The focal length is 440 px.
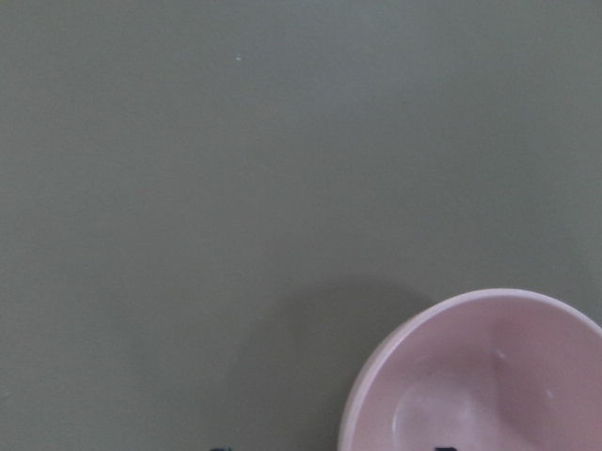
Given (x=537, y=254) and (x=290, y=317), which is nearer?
(x=290, y=317)

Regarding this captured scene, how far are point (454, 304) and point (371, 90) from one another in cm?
12.8

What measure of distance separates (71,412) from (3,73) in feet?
0.542

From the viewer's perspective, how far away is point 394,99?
0.814 feet

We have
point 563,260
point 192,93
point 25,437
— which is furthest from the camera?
point 563,260

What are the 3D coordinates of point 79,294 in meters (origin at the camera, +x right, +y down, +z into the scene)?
(-0.102, 0.031, 0.202)

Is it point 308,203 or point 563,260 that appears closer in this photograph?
point 308,203

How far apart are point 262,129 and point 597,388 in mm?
198

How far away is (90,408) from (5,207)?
101 mm

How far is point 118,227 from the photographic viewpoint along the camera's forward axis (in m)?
0.210

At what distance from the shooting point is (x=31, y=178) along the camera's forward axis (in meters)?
0.207

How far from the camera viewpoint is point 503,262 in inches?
9.52

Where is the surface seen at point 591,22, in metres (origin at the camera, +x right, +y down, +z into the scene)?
(0.190, -0.135, 0.284)

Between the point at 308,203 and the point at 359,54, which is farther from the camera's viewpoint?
the point at 359,54

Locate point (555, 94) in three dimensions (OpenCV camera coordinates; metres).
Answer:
(0.156, -0.082, 0.268)

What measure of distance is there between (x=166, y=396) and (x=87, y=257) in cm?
7.4

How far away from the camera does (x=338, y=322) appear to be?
22.0 centimetres

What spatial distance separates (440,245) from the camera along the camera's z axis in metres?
0.237

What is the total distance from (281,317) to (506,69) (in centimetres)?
20.0

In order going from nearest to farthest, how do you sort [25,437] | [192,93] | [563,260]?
1. [25,437]
2. [192,93]
3. [563,260]

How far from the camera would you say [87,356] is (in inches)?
7.78

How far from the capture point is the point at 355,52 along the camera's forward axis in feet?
0.818

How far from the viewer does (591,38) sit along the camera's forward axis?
281 mm
